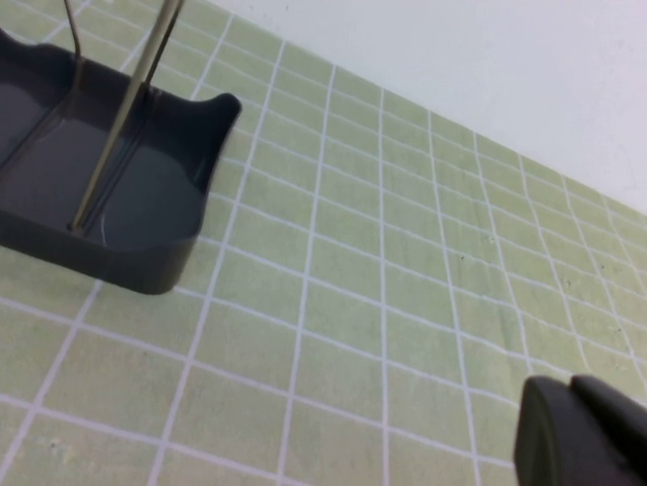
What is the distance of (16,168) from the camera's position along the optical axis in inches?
11.66

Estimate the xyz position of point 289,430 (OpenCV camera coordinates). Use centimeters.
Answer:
(-1.4, 7.5, 26.5)

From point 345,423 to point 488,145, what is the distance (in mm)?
349

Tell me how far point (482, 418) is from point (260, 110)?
247 mm

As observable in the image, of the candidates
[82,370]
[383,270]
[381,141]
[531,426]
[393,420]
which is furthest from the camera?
[381,141]

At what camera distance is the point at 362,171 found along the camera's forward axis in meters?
0.432

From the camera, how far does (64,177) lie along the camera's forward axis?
306mm

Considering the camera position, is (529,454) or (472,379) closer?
(529,454)

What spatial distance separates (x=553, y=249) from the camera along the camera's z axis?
476 mm

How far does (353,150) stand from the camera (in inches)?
17.53

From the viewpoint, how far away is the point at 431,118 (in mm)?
534

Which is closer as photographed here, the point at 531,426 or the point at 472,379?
the point at 531,426

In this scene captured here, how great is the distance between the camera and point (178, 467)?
0.765 ft

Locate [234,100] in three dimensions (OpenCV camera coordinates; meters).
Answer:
(-0.049, -0.087, 0.344)

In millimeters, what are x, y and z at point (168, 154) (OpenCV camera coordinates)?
(-87, -58, 350)

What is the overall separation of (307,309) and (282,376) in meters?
0.047

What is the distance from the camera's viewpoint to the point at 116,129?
211 mm

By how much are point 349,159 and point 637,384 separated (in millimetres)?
243

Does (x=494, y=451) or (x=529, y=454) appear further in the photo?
(x=494, y=451)

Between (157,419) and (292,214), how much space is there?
0.160 metres

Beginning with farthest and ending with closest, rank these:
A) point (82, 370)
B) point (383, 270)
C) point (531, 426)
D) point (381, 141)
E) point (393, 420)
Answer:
point (381, 141), point (383, 270), point (393, 420), point (82, 370), point (531, 426)

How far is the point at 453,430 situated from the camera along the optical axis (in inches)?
12.17
